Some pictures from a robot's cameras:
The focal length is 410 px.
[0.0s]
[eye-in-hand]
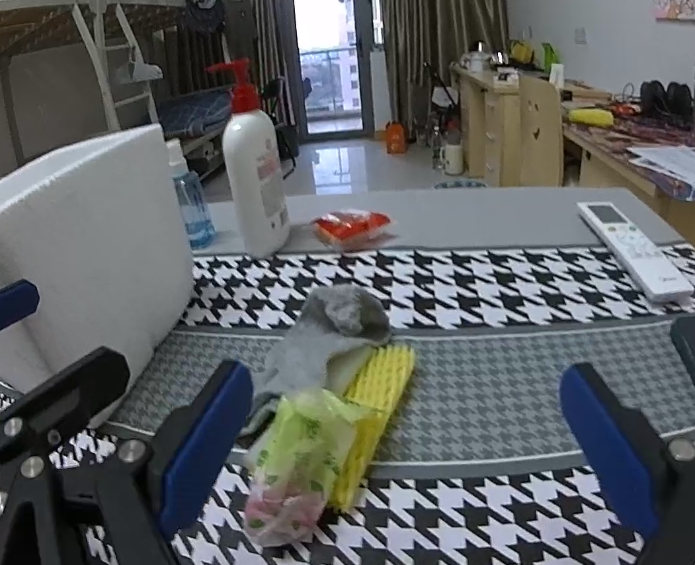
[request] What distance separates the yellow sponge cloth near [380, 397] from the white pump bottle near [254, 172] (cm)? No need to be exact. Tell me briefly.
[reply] Close to 25 centimetres.
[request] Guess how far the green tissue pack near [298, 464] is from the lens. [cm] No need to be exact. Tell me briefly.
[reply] Somewhere near 16 centimetres.
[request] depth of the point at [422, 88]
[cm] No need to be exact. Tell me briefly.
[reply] Maybe 327 centimetres.
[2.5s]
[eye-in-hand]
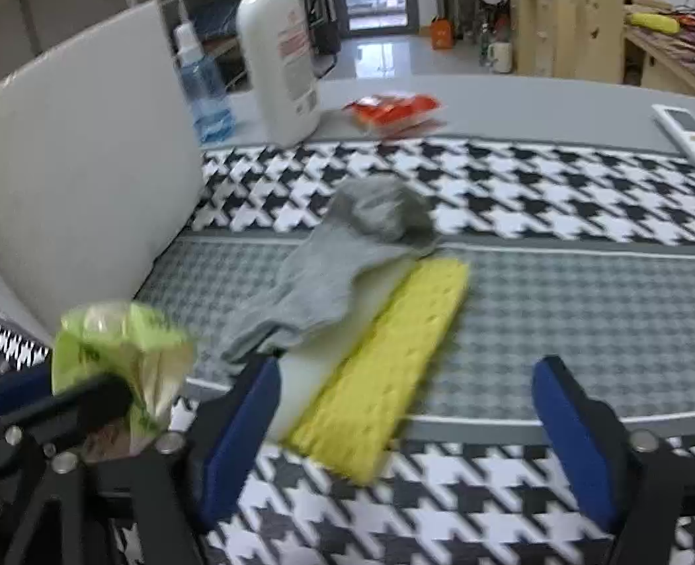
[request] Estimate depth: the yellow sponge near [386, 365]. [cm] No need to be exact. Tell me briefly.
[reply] 16 centimetres from the camera.
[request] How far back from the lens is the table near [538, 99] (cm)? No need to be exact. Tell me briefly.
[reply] About 34 centimetres from the camera.
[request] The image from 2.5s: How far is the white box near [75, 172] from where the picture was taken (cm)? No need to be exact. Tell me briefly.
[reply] Maybe 18 centimetres.
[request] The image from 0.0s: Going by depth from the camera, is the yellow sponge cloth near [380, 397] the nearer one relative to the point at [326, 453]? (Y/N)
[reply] N
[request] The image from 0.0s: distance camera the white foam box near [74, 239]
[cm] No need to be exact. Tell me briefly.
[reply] 21 centimetres, roughly.
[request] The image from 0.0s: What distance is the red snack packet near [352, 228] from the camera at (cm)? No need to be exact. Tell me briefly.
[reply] I'd estimate 40 centimetres.
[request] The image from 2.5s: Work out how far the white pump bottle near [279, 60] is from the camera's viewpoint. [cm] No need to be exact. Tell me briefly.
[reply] I'd say 29 centimetres.
